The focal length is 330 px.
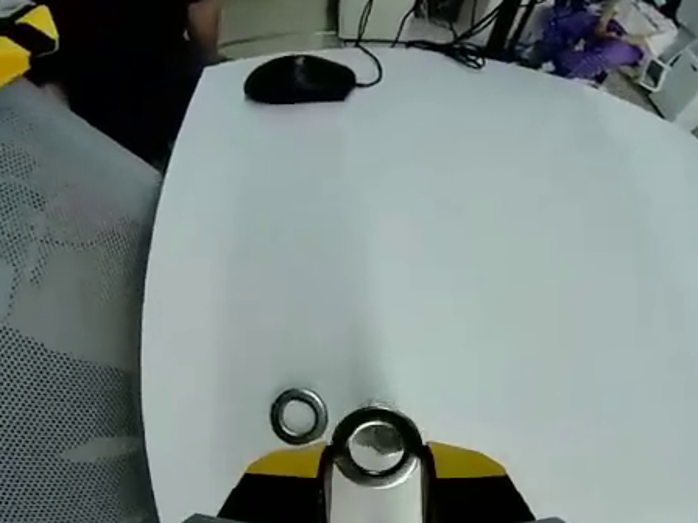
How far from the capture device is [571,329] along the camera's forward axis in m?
0.214

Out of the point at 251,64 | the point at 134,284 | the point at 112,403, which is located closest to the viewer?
the point at 112,403

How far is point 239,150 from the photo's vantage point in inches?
10.97

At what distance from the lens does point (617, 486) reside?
15.6 centimetres

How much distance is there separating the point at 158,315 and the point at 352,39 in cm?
204.3

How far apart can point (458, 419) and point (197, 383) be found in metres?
0.178

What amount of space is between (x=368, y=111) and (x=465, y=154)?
10.2cm

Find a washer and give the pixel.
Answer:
[376, 445]

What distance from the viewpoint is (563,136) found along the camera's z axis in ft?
1.009

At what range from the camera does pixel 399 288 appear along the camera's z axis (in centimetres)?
22.5

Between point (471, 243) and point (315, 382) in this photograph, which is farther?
point (471, 243)

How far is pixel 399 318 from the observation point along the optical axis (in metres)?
0.216

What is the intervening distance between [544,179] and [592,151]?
0.398 ft

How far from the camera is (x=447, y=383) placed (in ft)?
0.651

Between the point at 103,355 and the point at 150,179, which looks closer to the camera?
the point at 103,355

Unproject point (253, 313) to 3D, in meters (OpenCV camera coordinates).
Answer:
(-0.066, 0.034, 0.216)

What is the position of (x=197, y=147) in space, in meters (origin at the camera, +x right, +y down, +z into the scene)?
(-0.147, -0.115, 0.282)

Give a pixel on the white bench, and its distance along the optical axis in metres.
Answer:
[502,243], 0.243 metres

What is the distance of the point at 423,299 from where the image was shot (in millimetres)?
222
